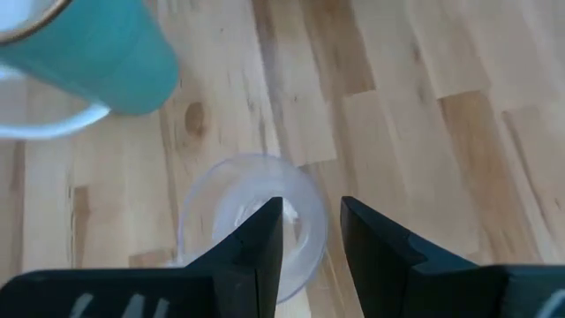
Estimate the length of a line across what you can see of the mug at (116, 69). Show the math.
Actual size ~ 10.8 cm
Edges: (18, 69), (177, 69)
Apparent size = 177 - 18 = 159 px
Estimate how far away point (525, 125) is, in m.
0.223
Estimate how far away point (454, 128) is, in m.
0.227
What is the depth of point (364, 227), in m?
0.079
